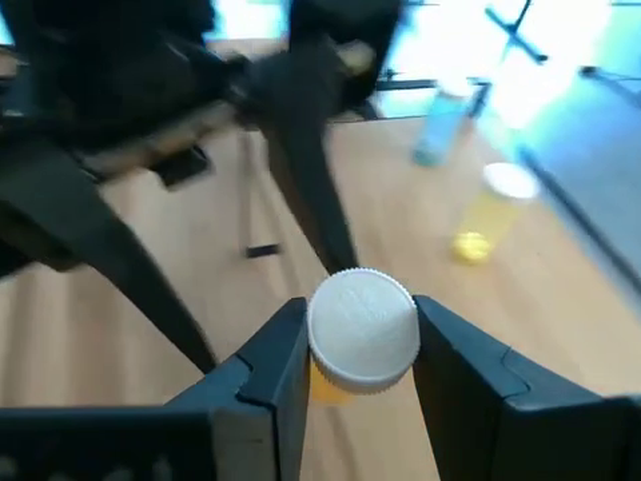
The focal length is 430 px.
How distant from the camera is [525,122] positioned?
2306 mm

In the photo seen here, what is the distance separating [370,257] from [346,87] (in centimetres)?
11.3

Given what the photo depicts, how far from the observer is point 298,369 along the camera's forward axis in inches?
3.12

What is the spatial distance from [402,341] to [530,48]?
3327 mm

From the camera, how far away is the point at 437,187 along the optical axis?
0.313m

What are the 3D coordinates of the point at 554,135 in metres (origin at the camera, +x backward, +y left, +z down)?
(-2.254, -1.229, -0.549)

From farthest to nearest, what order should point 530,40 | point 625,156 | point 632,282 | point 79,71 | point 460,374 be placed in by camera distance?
point 530,40 → point 625,156 → point 632,282 → point 79,71 → point 460,374

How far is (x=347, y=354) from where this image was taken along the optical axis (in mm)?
89

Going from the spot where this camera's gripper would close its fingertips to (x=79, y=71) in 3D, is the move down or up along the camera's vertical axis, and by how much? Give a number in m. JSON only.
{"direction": "up", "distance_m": 0.071}

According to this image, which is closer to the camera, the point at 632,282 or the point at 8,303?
the point at 8,303

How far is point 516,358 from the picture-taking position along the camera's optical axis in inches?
2.84

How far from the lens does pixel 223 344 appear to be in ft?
1.220

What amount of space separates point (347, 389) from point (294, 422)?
0.059ft

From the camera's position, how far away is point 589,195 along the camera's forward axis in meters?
1.969

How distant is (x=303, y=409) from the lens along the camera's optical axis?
3.46 inches

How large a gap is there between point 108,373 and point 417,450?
25.8 centimetres

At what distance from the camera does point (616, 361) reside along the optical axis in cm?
24.2

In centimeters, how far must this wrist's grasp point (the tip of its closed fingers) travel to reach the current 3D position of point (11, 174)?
10.5

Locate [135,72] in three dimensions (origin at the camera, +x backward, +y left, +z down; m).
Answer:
(-0.137, 0.059, -0.053)

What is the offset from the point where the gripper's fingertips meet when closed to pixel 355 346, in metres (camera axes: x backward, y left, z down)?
(0.019, 0.003, 0.003)

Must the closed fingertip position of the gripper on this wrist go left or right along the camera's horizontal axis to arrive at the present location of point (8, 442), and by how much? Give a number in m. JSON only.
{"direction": "left", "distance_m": 0.036}

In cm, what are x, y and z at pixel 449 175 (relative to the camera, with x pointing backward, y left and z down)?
(-32.3, -9.6, -4.8)

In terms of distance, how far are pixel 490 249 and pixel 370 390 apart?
0.207m

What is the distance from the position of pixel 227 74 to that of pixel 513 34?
11.136ft

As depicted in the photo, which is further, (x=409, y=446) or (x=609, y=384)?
(x=609, y=384)

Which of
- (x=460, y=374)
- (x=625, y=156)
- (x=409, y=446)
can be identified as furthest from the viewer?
(x=625, y=156)

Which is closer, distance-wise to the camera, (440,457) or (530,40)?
(440,457)
